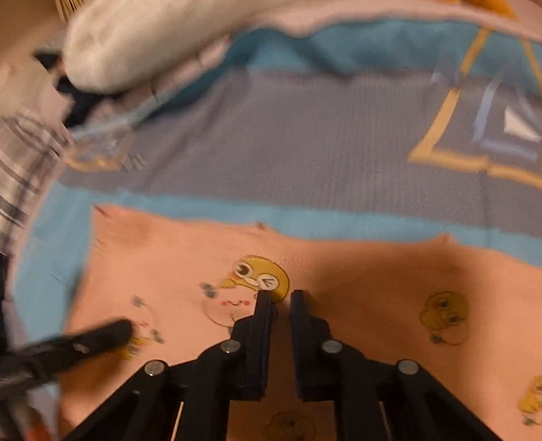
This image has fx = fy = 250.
Relative to the camera, the spot at <393, 130> sits at a depth of 17 centimeters.
From the spot at <147, 238> to the spot at <314, 291> it is 13 centimeters.
Of the two, the spot at <147, 238> and the spot at <314, 291>, the one nearest the camera is the spot at <314, 291>.
Looking through the camera, the spot at <438, 85> is about 16 centimeters away.
Relative to the camera, the flat garment located at <363, 295> sits at a depth of 11 centimeters.
When the spot at <132, 135> and the spot at <434, 193> are compared by camera distance, the farther is the spot at <132, 135>.
The range from the camera to the spot at <486, 190> is 12 centimeters.
